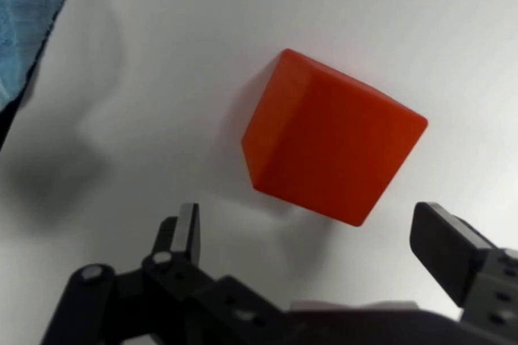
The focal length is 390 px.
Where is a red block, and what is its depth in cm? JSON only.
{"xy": [333, 140], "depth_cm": 14.0}
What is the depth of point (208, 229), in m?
0.212
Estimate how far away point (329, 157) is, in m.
0.143
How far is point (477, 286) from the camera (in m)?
0.093
